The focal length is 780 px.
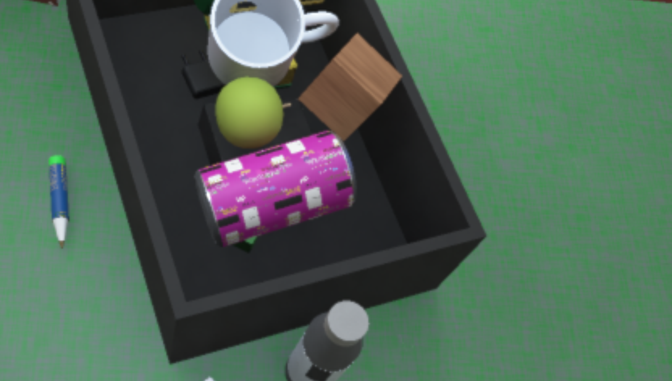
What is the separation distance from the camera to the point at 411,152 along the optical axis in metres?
0.710

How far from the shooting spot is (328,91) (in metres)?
0.672

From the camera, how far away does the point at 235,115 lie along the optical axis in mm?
652

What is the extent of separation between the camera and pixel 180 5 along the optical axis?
0.827 meters

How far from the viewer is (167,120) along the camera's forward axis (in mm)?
760

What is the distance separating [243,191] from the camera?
23.92 inches

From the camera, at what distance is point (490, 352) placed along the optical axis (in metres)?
0.725

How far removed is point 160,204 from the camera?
0.716m

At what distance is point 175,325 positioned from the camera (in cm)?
55.9
